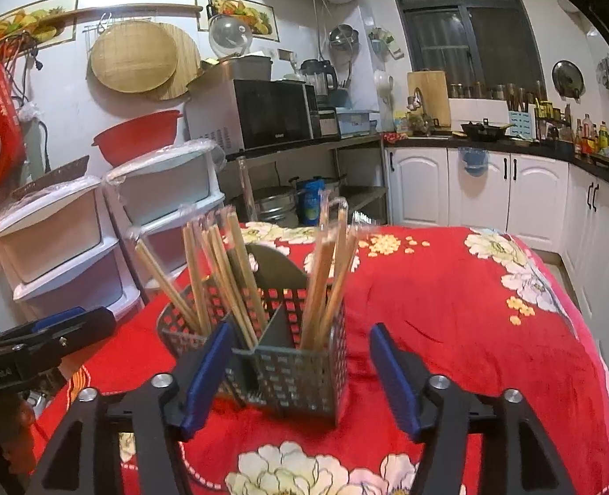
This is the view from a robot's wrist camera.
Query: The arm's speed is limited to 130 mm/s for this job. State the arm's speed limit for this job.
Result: 130 mm/s
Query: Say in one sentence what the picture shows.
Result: The picture shows a perforated holder full of chopsticks on a red flowered tablecloth in a kitchen, with gripper fingers in the foreground.
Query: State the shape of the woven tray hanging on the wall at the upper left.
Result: Round and flat
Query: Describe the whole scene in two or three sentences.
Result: A kitchen is seen from behind black and blue gripper fingers, with a table covered by a red floral cloth in front. A dark perforated holder on the table contains bundles of wooden chopsticks. Behind it are plastic storage drawers, a shelf with appliances, and white cabinets under a dark countertop.
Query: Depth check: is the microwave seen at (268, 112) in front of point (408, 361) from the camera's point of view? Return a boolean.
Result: false
